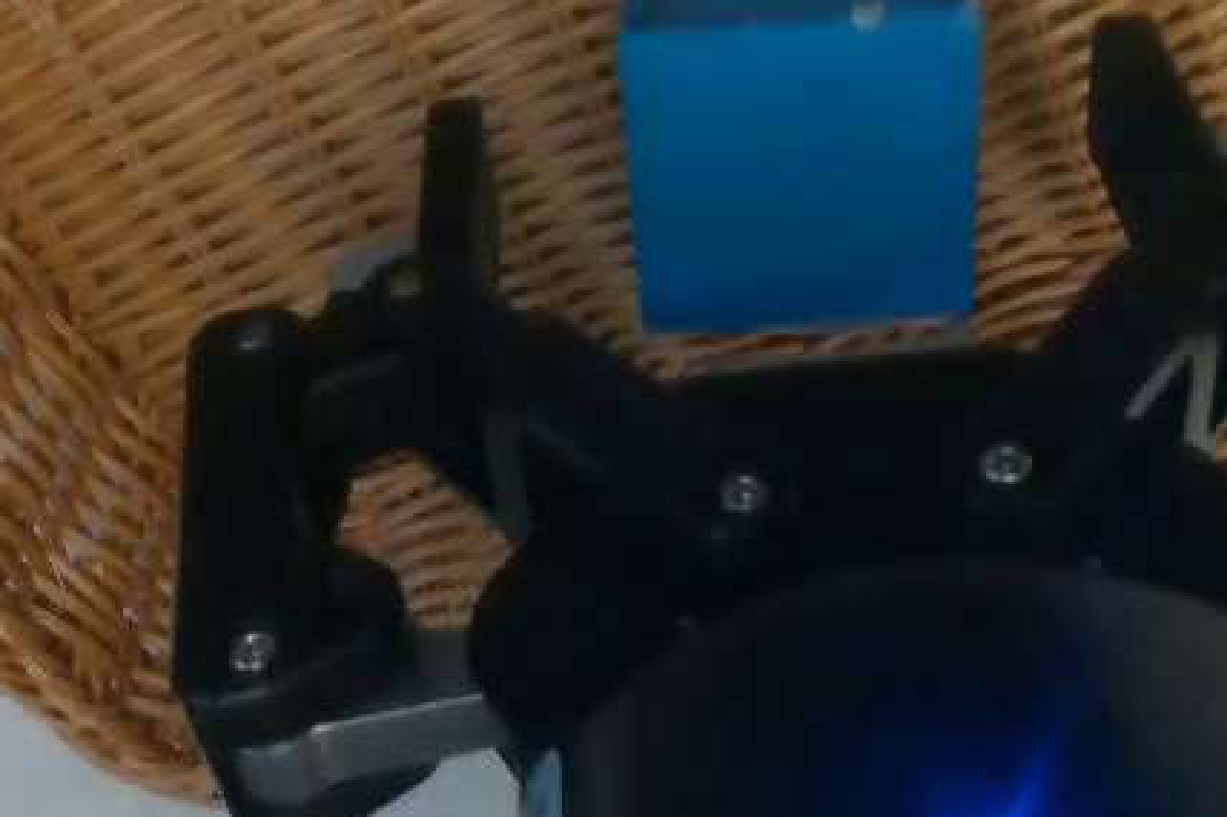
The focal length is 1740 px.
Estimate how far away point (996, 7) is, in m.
0.29
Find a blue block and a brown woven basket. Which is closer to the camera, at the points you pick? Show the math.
Blue block: pixel (798, 50), depth ~ 24.2 cm
Brown woven basket: pixel (47, 73), depth ~ 30.7 cm
Comparison: 24.2 < 30.7
Closer: blue block
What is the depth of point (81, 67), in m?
0.31
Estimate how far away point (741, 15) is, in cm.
24.5
